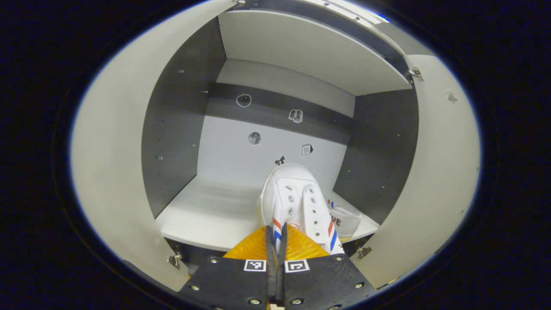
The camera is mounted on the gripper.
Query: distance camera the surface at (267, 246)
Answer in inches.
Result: approximately 3.1 inches
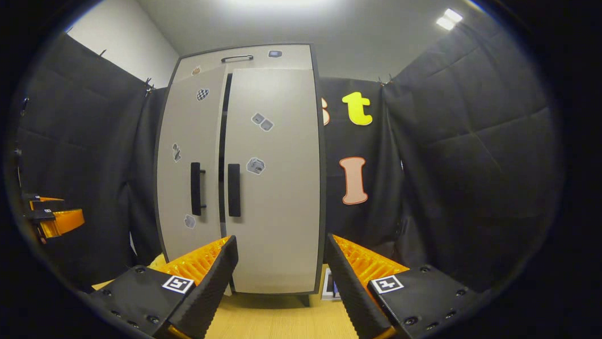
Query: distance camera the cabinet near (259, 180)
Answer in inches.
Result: approximately 16.8 inches
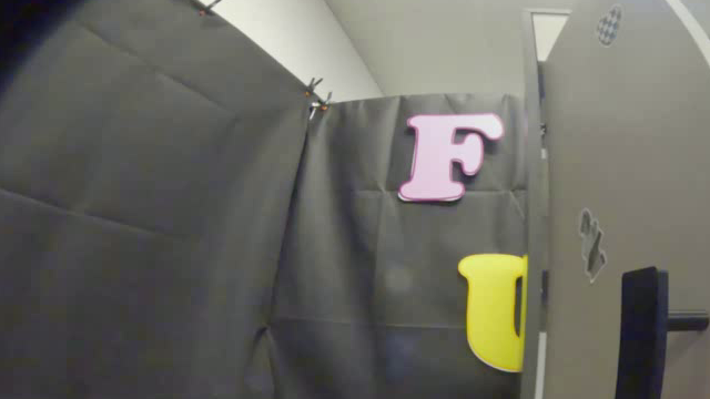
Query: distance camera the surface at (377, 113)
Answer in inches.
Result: approximately 53.1 inches
